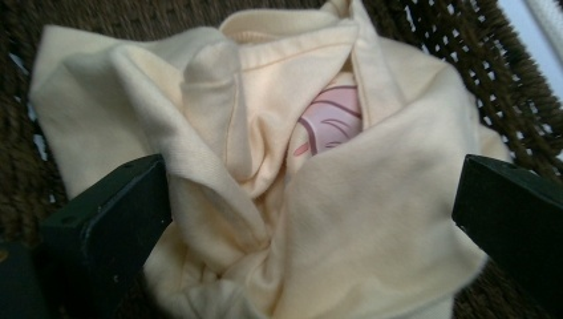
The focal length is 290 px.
Query: Do you have the cloth in sight?
Result: Yes.
Query: If you stretched a string from the surface at (271, 35) straight to the surface at (527, 121), how long would it be? Roughly is fine. Use a full sentence.
Result: From the surface at (271, 35) to the surface at (527, 121) it is 15 cm.
